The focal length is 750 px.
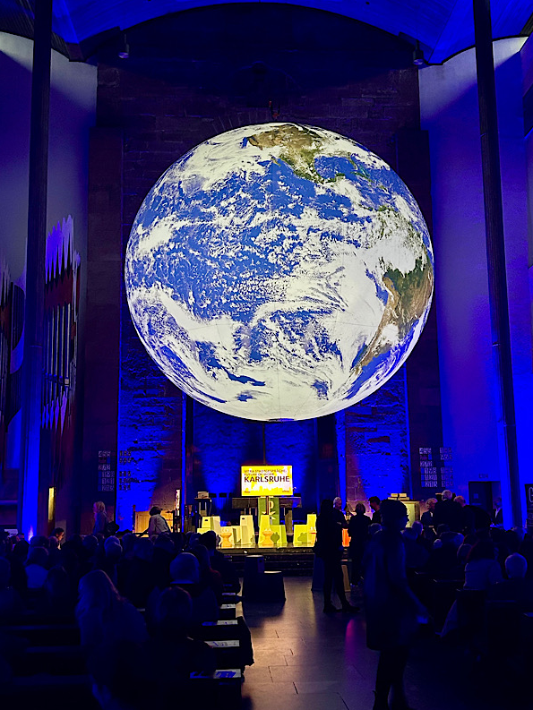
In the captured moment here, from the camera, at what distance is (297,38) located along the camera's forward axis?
1972 cm

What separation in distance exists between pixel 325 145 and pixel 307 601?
6.12 meters

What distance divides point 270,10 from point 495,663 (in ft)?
58.6

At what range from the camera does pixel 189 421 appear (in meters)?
19.5

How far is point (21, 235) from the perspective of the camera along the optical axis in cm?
1513

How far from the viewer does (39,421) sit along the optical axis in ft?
39.9

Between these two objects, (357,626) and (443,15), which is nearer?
(357,626)

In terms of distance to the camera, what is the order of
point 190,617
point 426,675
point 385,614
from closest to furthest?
point 190,617, point 385,614, point 426,675

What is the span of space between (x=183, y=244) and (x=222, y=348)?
1191 millimetres

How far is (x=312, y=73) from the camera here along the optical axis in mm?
19551

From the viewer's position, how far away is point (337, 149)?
8.41 metres

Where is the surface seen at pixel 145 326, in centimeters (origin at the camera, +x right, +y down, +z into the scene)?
(-143, -34, 892)

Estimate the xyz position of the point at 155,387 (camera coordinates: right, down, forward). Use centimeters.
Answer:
(-270, 78, 1828)

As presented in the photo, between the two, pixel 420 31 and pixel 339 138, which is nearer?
pixel 339 138

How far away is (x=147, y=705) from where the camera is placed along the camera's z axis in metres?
3.07

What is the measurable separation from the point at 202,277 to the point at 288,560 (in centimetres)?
814

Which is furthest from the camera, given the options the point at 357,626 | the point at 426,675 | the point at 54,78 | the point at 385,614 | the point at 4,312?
the point at 54,78

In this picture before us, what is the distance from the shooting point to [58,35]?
17.8 meters

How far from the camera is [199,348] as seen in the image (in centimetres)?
827

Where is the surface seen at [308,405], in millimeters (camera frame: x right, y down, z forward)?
(474, 565, 8476)

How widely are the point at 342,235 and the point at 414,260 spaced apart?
1.16 metres

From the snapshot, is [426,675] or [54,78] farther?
[54,78]

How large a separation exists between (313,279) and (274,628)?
3857 mm
